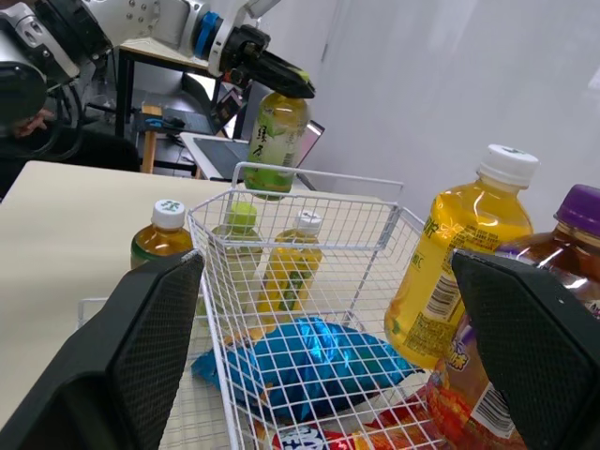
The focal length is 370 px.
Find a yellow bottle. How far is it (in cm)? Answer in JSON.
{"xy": [480, 215], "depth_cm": 21.4}
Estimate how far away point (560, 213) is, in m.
0.170
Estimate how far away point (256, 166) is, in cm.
36.1
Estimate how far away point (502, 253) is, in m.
0.185
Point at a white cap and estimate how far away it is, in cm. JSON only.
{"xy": [170, 211], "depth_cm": 34.2}
